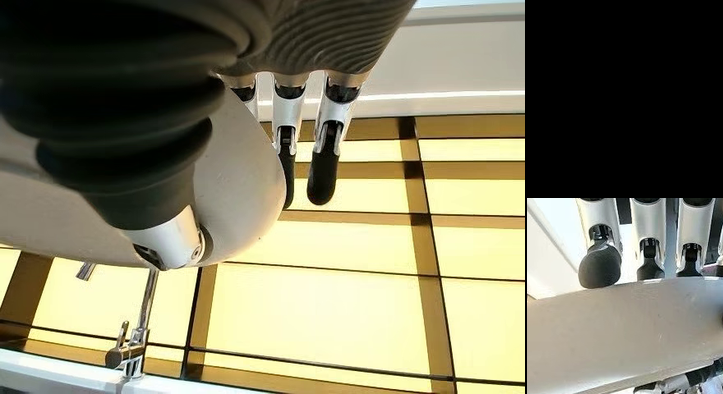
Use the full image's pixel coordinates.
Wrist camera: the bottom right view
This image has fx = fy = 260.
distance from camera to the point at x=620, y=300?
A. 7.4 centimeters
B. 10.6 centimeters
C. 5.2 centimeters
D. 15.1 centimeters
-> B
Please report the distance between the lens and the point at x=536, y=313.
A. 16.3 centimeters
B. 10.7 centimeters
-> B
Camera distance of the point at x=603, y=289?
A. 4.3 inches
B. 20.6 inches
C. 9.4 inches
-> A
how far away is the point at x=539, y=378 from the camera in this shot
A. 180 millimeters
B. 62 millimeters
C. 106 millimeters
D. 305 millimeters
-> C
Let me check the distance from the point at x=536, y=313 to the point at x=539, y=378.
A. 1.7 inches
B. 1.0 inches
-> B
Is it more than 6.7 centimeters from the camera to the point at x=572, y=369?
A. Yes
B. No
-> A
